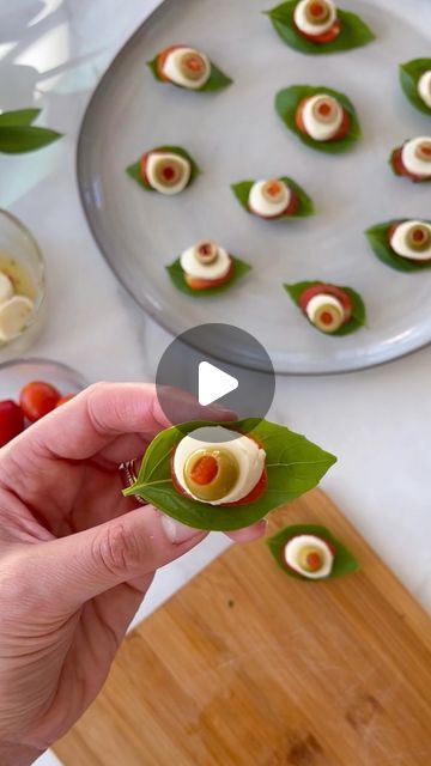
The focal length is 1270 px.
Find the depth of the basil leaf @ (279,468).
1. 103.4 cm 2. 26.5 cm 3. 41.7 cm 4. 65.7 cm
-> 3.
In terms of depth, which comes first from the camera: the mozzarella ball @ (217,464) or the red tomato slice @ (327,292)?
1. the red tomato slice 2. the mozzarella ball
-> 2.
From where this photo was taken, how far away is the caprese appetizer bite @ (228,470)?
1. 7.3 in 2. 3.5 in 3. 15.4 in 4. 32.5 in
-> 3.
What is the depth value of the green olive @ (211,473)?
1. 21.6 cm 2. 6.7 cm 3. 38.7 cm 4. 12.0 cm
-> 3.
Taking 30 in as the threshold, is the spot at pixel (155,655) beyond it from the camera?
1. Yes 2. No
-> 2.
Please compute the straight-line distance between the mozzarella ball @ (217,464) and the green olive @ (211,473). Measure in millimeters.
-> 3 mm
